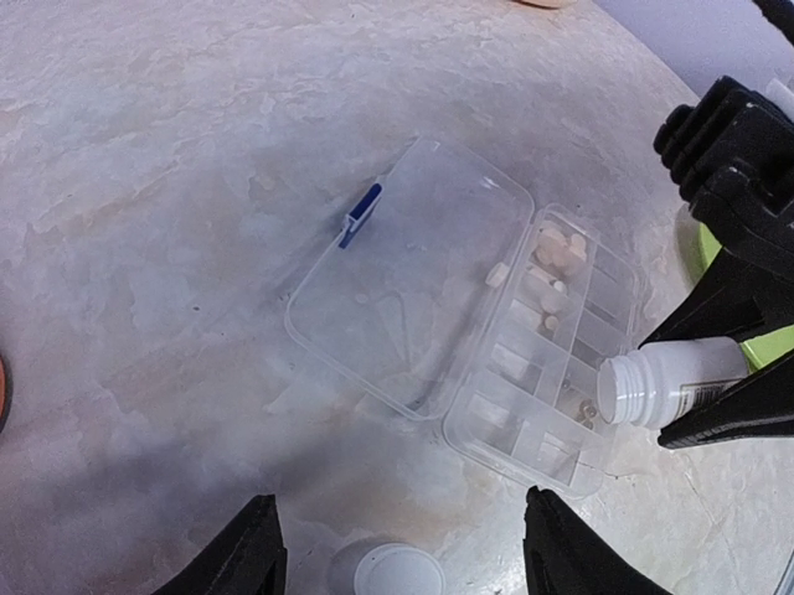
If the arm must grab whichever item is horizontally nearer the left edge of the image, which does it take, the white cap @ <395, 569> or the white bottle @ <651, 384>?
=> the white cap
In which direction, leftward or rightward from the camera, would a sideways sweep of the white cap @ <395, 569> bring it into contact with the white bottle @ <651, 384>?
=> rightward
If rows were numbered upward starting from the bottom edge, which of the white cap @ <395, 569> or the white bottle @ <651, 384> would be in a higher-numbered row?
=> the white bottle
